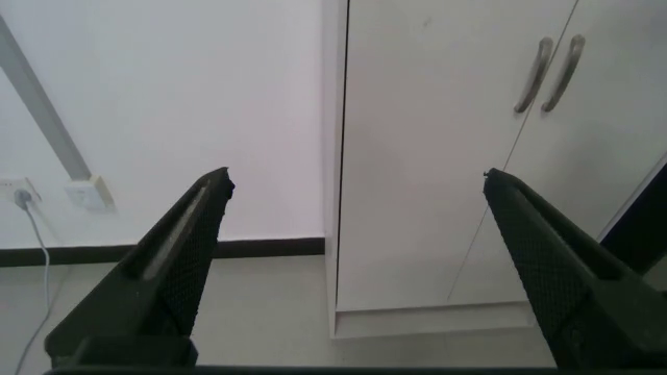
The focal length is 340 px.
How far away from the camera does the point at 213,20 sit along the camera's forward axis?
2.182ft

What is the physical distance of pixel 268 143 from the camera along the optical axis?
0.83 meters

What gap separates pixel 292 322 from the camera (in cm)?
93.2

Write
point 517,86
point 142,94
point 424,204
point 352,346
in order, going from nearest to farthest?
point 517,86, point 424,204, point 142,94, point 352,346

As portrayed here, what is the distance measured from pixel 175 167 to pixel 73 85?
26.5cm

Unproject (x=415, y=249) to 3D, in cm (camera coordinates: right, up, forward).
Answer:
(17.5, -11.9, 68.8)

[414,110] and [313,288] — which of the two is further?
[313,288]

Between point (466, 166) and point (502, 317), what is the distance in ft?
2.05

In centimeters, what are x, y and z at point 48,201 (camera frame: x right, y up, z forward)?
(-74.2, -2.9, 89.1)

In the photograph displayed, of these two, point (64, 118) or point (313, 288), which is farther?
point (313, 288)

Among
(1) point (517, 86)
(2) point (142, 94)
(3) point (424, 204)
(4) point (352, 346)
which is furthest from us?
(4) point (352, 346)

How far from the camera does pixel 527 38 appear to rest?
433 mm

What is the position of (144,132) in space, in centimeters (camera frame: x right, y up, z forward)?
(-43.3, 13.6, 79.2)

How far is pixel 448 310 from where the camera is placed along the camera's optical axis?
0.95 m

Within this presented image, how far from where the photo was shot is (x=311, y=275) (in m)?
1.03

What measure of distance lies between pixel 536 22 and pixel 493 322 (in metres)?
0.81

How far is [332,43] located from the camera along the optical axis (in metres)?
0.44

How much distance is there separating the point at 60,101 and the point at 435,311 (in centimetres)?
105.4

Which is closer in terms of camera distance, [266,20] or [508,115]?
[508,115]

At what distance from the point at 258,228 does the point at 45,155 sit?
1.800 feet

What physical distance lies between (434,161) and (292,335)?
0.63 meters

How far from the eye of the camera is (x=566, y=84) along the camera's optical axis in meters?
0.47

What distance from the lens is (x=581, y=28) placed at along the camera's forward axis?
431 mm
